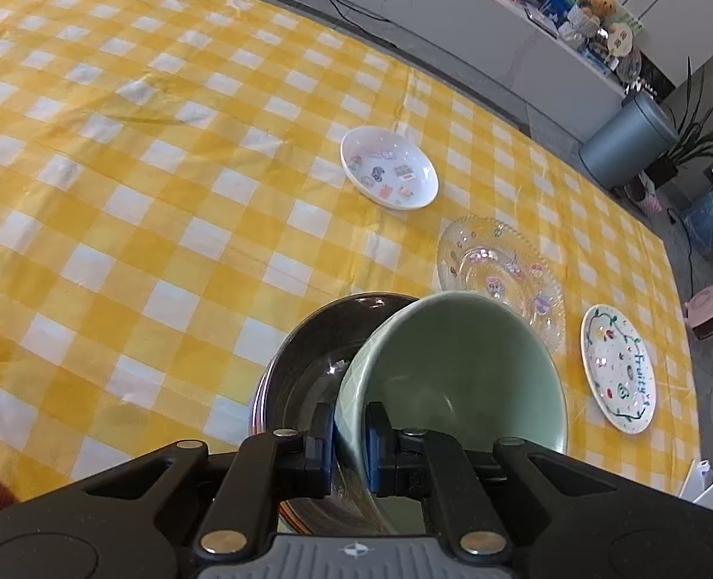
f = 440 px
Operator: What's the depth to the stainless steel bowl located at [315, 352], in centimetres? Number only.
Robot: 18.0
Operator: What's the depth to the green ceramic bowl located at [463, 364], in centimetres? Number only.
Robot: 16.8
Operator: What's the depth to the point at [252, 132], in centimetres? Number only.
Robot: 34.7
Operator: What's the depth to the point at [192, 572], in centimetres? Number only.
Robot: 5.2
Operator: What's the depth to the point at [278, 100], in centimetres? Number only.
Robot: 37.8
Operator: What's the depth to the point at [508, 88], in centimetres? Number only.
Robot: 153.1
